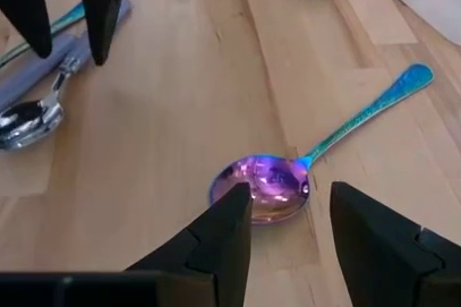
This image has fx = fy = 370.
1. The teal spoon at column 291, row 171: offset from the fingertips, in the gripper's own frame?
Right 0.6 cm, then down 3.7 cm, then forward 8.9 cm.
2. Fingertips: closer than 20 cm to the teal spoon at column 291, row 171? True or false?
True.
